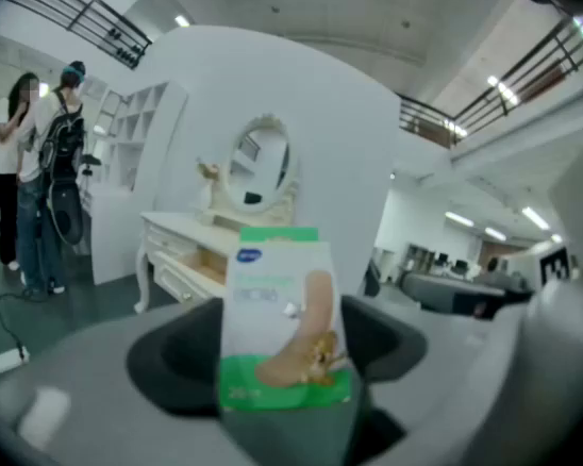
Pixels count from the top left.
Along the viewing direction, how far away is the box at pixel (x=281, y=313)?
The camera is 0.085 m from the box at pixel (x=281, y=313).
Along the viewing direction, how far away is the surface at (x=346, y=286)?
The camera is 1.045 m from the surface at (x=346, y=286).
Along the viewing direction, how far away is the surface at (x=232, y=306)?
The camera is 0.086 m from the surface at (x=232, y=306).
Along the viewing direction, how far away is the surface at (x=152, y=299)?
The camera is 0.947 m from the surface at (x=152, y=299).
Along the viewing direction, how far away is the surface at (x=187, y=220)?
The camera is 0.890 m from the surface at (x=187, y=220).
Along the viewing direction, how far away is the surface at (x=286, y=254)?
The camera is 0.102 m from the surface at (x=286, y=254).
